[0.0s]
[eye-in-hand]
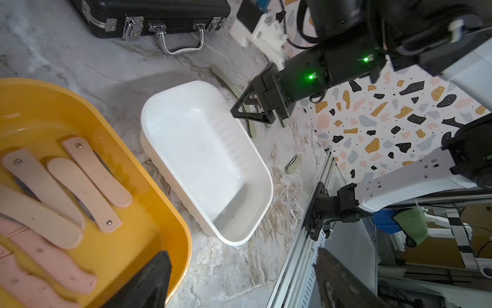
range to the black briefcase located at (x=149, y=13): 10.5 in
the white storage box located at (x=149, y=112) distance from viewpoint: 9.2 in
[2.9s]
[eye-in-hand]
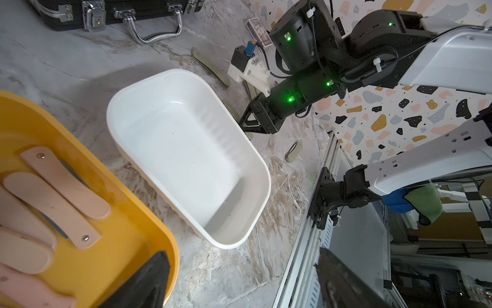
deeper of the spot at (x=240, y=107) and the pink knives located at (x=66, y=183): the spot at (x=240, y=107)
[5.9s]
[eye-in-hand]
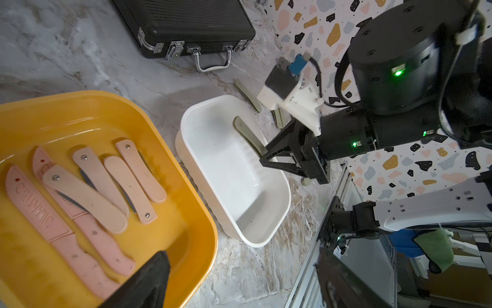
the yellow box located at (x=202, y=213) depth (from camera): 9.3 in
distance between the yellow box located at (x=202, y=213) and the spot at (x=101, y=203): 4.7 in
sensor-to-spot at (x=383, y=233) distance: 18.2 in
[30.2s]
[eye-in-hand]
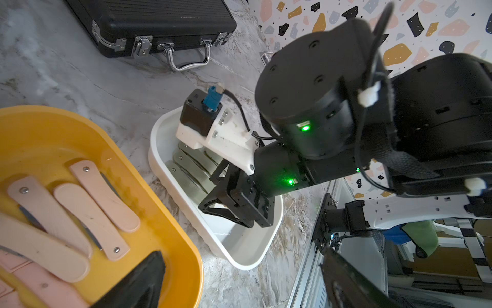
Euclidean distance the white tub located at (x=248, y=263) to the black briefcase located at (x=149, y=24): 13.9 in
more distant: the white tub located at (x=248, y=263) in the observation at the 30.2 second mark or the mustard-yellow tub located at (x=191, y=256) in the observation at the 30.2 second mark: the white tub
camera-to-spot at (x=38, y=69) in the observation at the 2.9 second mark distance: 8.2 in
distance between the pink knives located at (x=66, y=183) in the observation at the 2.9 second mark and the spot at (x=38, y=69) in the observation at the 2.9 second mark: 5.4 in
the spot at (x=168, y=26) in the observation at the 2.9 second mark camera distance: 13.4 in
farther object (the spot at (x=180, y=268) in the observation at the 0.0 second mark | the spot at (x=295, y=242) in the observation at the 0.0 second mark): the spot at (x=295, y=242) in the observation at the 0.0 second mark
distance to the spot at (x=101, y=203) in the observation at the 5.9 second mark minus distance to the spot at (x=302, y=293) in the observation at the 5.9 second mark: -7.7 in
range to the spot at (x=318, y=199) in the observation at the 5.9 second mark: 21.8 in
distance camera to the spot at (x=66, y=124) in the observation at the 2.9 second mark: 8.3 in
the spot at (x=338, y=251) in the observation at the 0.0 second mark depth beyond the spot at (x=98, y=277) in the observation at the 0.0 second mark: 16.0 in
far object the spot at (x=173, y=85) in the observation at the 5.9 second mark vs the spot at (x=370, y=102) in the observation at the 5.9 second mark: the spot at (x=173, y=85) in the observation at the 5.9 second mark
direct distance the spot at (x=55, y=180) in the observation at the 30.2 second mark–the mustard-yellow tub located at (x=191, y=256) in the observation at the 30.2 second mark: 6.6 in
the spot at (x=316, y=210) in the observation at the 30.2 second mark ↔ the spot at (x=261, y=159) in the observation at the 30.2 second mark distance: 17.1 in
